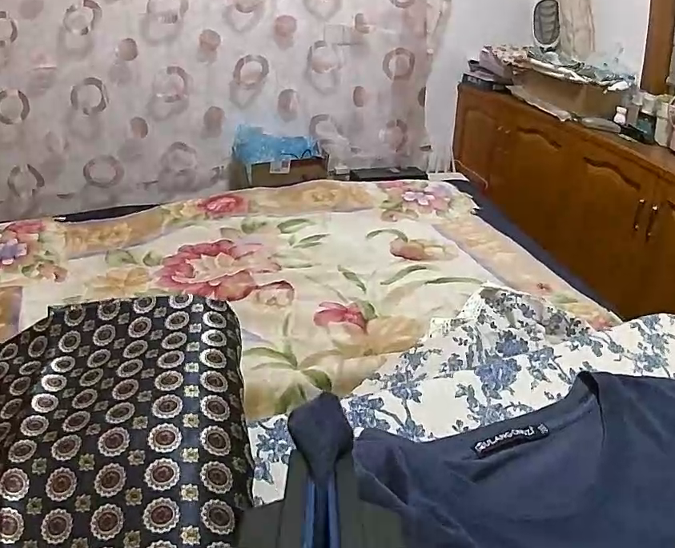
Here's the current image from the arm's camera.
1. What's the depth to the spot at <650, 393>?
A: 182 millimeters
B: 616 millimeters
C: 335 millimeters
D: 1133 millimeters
C
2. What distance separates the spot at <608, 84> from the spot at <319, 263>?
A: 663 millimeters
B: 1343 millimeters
B
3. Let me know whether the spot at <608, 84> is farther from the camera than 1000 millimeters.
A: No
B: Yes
B
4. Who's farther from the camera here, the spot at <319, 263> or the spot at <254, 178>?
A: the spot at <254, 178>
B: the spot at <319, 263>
A
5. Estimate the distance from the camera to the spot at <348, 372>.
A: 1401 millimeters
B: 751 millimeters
B
